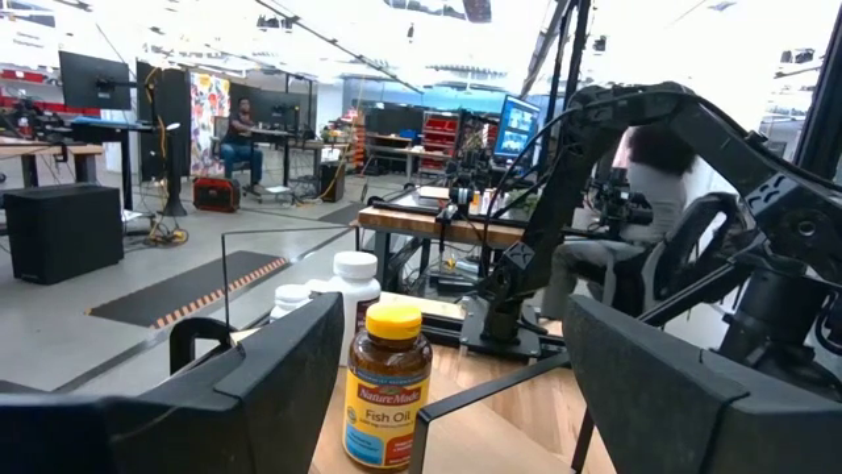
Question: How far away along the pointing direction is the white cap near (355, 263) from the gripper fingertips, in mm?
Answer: 366 mm.

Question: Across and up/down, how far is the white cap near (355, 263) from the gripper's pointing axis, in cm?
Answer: 9.2 cm to the left, then 14.2 cm down.

